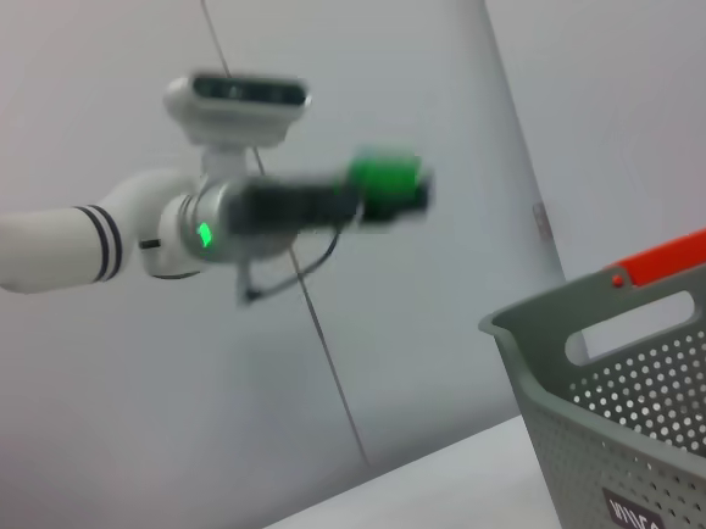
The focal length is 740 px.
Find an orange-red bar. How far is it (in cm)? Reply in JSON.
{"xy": [700, 246], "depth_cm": 59.7}
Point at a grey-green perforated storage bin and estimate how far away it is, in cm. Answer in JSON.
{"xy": [644, 466], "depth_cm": 35.6}
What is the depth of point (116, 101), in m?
0.77
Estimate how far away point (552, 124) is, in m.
0.82
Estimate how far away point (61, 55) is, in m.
0.75
